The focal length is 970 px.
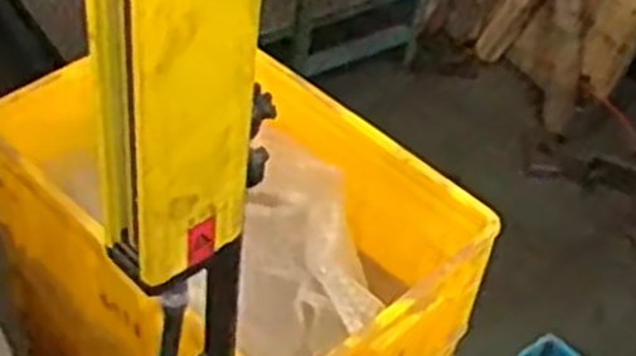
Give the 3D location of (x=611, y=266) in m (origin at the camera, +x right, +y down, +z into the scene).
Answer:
(0.757, 0.229, 2.541)

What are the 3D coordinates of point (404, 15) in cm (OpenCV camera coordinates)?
(25.1, -47.0, 287.9)

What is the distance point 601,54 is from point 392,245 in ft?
6.281

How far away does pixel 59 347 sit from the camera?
4.382ft

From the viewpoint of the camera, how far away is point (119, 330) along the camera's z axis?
1.100 meters

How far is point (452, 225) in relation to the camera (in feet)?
3.512

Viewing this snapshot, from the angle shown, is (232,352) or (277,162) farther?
(277,162)

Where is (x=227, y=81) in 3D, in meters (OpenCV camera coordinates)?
(-0.044, -0.047, 0.477)

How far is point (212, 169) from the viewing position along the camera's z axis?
1.701 feet

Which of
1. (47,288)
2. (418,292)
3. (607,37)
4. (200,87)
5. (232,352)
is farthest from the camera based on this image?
(607,37)

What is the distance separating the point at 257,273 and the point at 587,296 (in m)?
1.394

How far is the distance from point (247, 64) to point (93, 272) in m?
0.649

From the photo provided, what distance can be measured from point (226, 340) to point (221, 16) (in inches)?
15.43

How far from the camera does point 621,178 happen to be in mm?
2628

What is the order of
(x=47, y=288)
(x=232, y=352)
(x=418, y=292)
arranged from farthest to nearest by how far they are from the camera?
(x=47, y=288) > (x=418, y=292) > (x=232, y=352)

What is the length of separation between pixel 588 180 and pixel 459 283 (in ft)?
5.603

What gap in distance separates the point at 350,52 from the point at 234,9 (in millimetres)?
2478

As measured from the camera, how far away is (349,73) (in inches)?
115.40

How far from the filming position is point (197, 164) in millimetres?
505

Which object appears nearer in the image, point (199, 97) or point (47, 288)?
point (199, 97)

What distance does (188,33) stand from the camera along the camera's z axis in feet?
1.444

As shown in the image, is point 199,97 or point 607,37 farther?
point 607,37

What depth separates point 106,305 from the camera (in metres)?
1.082
